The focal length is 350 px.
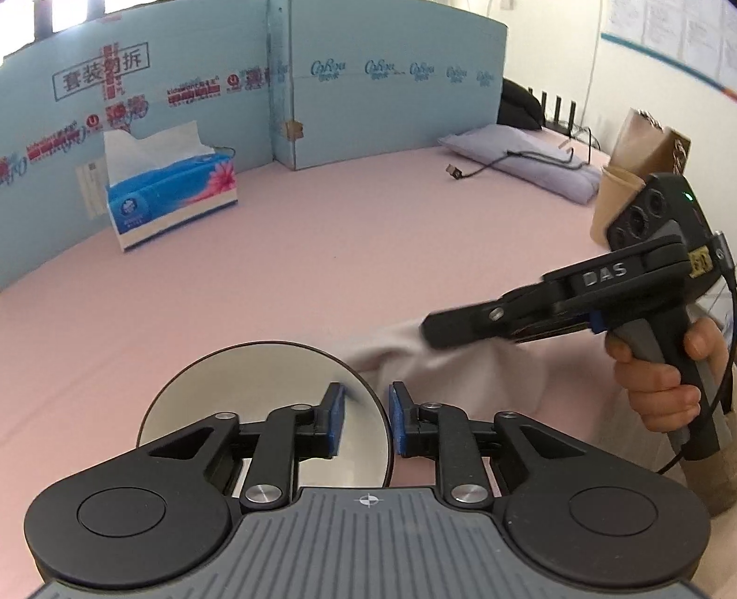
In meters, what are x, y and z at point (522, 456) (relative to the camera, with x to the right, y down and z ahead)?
(0.035, 0.035, 0.068)

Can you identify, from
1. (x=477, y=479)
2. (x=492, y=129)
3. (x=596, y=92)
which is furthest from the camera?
(x=596, y=92)

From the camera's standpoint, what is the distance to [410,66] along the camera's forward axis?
1.538ft

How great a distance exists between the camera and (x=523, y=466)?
0.214ft

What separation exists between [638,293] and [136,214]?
1.381 ft

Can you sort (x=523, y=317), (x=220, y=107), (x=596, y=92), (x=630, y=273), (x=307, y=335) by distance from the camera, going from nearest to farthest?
(x=630, y=273) → (x=523, y=317) → (x=307, y=335) → (x=220, y=107) → (x=596, y=92)

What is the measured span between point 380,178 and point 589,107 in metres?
1.79

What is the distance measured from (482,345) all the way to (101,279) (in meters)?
0.35

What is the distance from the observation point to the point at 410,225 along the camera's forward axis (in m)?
0.37

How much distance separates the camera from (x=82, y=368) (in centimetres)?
20.2

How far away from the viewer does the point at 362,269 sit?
1.000ft

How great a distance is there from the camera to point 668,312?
0.15 meters

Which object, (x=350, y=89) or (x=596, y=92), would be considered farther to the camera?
(x=596, y=92)

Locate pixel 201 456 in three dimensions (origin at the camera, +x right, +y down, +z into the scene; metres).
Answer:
(-0.039, 0.036, 0.069)

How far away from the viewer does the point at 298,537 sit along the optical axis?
0.05 meters

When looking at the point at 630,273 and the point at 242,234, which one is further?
the point at 242,234

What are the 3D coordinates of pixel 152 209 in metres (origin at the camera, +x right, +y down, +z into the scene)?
(-0.233, -0.099, 0.317)

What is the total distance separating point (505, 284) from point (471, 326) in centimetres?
15.4

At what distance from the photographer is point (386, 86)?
47.0 cm

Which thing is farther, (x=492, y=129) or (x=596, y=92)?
(x=596, y=92)

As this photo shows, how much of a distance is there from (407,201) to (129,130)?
1.210ft

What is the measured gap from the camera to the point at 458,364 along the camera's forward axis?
173 millimetres

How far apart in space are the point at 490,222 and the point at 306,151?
274mm
